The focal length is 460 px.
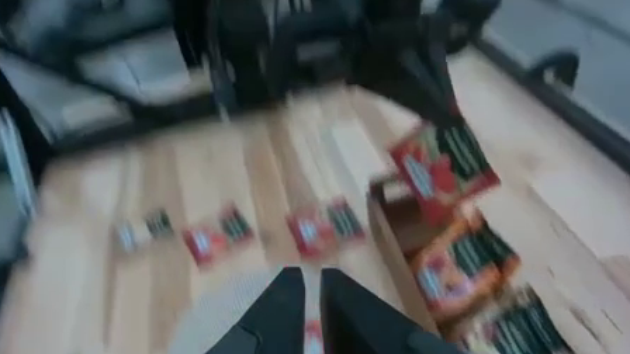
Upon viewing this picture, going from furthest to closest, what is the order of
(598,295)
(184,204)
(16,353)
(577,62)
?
(577,62)
(184,204)
(16,353)
(598,295)

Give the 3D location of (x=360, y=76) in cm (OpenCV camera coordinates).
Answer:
(3.1, -7.1, 33.5)

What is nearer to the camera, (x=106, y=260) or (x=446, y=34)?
(x=446, y=34)

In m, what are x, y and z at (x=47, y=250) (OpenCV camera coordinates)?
(-0.354, 0.097, 0.563)

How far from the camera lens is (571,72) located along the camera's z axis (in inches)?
26.30

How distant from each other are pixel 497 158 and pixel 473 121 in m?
0.08

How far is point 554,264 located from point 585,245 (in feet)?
0.13

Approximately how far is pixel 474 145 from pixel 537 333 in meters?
0.14

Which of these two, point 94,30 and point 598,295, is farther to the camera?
point 94,30

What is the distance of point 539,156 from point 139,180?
52.4cm

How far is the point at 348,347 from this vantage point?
3.15 inches

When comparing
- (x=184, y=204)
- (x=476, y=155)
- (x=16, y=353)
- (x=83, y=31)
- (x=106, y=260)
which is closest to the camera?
(x=476, y=155)

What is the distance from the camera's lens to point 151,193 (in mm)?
619

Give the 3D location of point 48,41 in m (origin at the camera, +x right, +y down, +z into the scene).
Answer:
(-0.561, -0.286, 0.919)

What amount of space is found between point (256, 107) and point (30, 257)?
0.40 m

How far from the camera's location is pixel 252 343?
0.07m

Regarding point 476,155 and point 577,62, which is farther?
point 577,62

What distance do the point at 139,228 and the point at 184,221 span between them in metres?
0.06

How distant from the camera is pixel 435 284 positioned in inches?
15.80

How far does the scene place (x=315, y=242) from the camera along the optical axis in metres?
0.51

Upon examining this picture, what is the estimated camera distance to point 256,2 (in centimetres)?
64.8

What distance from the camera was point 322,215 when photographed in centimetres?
53.5

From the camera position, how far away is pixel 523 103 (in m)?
0.65
